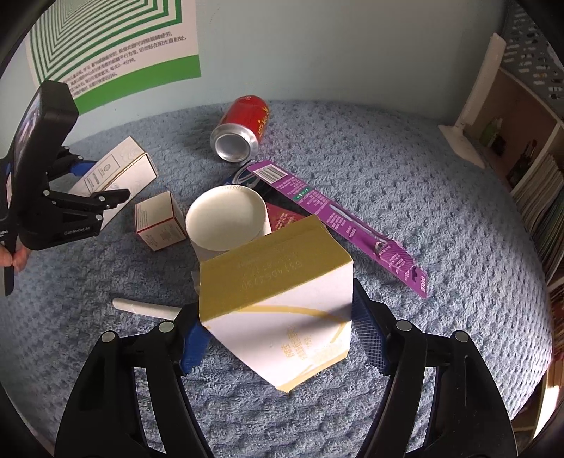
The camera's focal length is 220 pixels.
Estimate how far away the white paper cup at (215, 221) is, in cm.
14.0
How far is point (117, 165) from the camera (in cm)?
17.3
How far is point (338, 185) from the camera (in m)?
0.267
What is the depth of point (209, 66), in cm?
31.6
